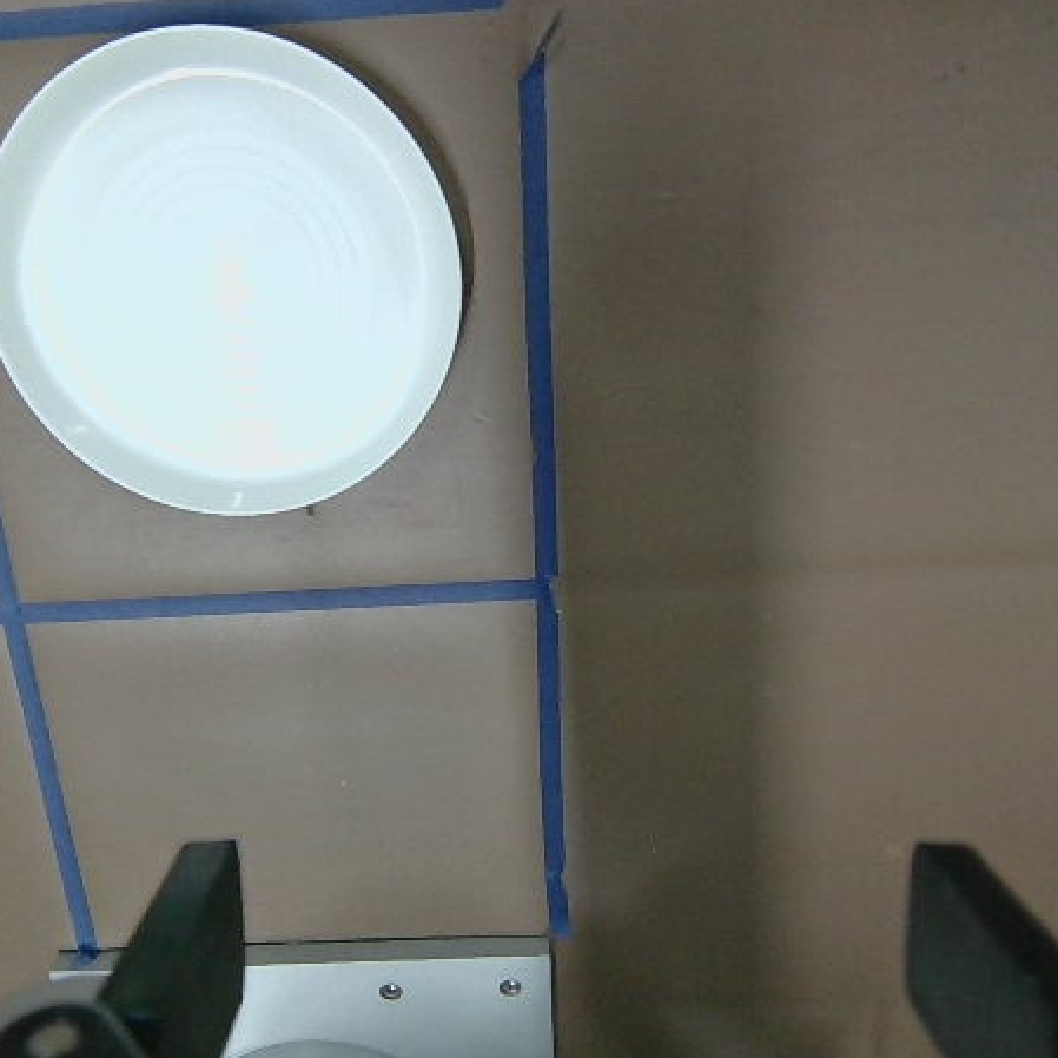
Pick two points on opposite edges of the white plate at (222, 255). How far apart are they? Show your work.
Actual size: about 18.7 cm
Opposite edges: (220, 27), (220, 512)
Size in the image = 512 - 27 = 485 px
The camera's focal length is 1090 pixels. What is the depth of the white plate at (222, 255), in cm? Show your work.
Depth = focal length * actual size / size in the image = 1090 * 18.7 / 485 = 42.0 cm
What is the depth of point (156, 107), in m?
0.406
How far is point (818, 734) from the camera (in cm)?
49.9
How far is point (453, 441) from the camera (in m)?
0.454
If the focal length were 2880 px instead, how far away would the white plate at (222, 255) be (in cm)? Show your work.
Depth = focal length * actual size / size in the image = 2880 * 18.7 / 485 = 111.0 cm
